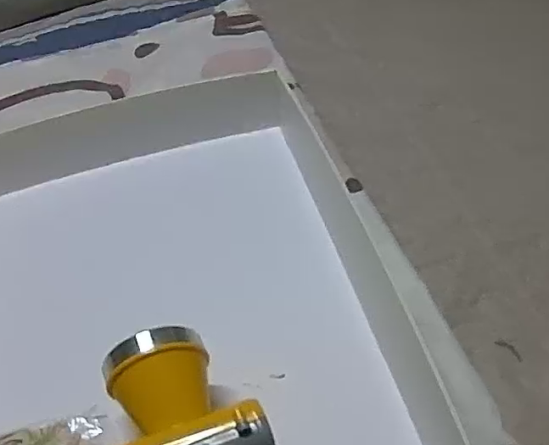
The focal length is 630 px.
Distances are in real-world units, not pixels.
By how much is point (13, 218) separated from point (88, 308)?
0.382ft

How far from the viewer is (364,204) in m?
0.406

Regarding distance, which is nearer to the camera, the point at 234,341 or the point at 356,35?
the point at 234,341

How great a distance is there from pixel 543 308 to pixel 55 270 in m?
0.312

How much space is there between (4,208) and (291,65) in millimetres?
289

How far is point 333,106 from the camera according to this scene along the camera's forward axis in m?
0.530

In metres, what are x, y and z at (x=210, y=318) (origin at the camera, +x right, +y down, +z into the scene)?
(-0.037, 0.054, 0.356)

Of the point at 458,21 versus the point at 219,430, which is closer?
the point at 219,430

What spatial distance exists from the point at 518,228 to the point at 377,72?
22.0 cm

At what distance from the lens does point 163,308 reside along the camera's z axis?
0.363 meters

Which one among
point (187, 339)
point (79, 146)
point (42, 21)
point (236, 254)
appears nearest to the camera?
point (187, 339)

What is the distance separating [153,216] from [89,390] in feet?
0.448

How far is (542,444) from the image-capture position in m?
0.298

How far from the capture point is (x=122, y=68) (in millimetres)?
562

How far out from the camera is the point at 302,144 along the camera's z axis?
0.429 m

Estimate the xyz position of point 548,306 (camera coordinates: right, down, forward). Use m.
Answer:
(0.172, 0.048, 0.366)

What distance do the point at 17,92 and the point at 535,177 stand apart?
45.1 cm

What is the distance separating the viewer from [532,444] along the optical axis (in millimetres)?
299

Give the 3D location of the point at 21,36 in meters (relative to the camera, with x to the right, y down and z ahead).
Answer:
(-0.282, -0.218, 0.649)

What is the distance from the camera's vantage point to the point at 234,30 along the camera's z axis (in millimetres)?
576

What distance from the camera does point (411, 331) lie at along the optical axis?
292mm

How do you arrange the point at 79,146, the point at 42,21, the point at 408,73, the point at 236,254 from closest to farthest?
the point at 236,254 < the point at 79,146 < the point at 408,73 < the point at 42,21

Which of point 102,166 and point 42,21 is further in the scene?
point 42,21
